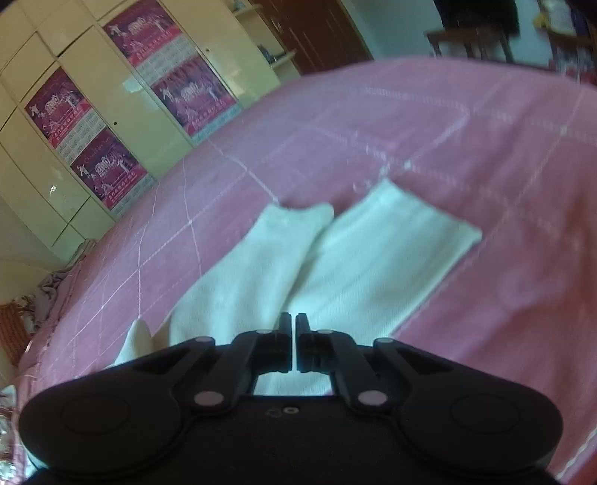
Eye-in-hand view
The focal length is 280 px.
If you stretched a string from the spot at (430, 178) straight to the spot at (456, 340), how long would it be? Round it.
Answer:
It comes to 0.17 metres.
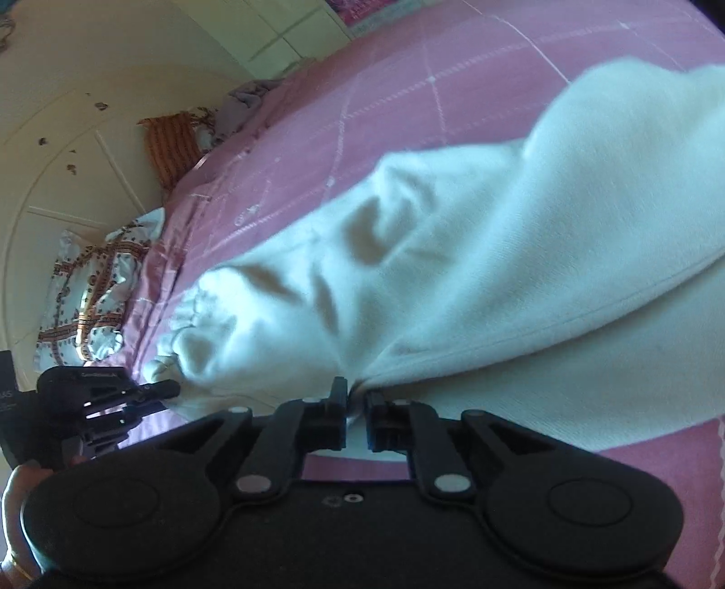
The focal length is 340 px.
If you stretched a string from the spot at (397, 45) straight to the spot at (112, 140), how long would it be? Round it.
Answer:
It comes to 0.91 metres.
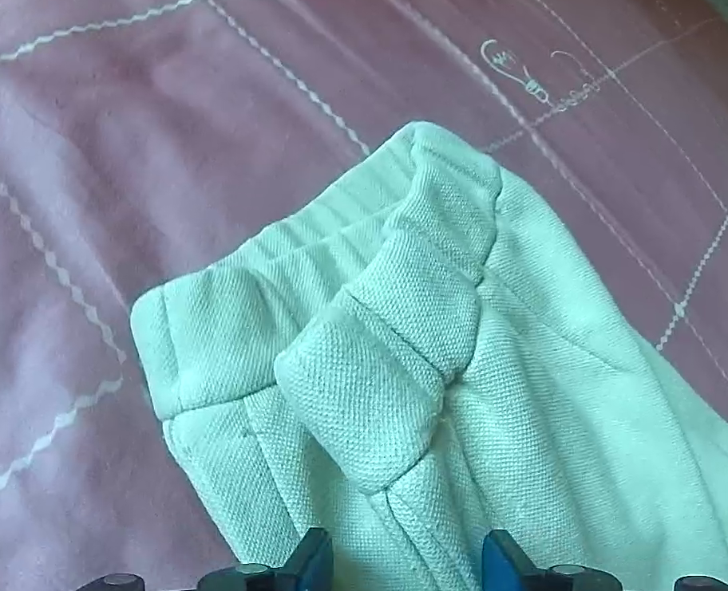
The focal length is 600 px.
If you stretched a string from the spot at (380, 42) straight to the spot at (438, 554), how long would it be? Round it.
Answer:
It comes to 0.28 metres.
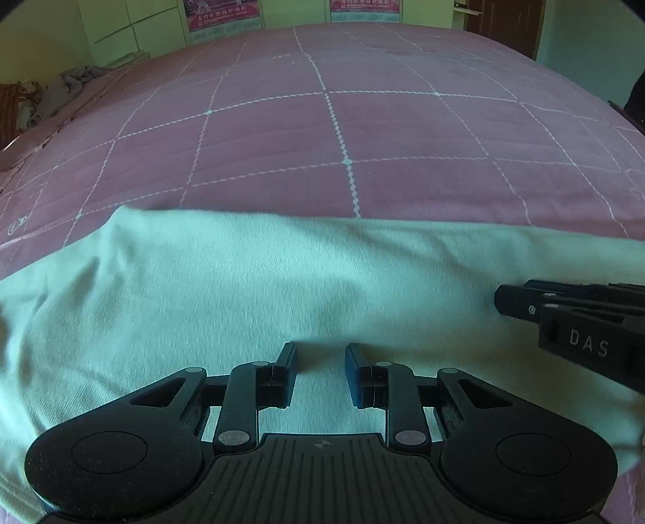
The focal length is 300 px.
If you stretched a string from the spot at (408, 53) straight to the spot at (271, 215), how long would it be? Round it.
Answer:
It comes to 0.55 metres.
